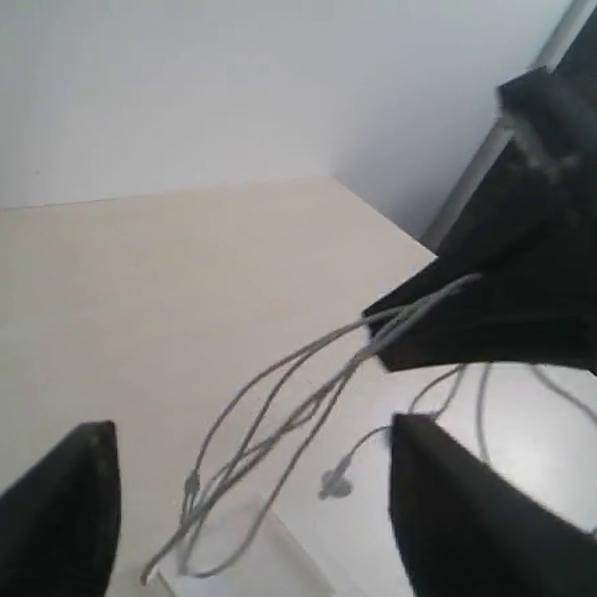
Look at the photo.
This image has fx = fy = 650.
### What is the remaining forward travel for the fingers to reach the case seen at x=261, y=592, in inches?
It's 9.6in.

